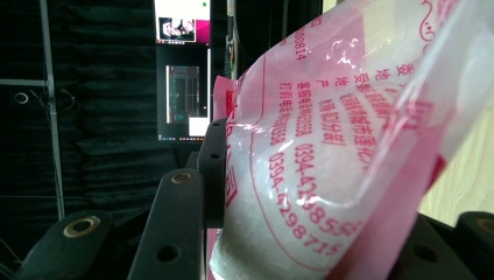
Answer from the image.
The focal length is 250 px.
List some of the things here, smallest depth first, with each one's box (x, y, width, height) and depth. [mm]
black computer monitor: [154, 0, 57, 46]; 1964 mm
black computer monitor: [156, 48, 56, 94]; 2036 mm
black curtain: [0, 0, 227, 259]; 2467 mm

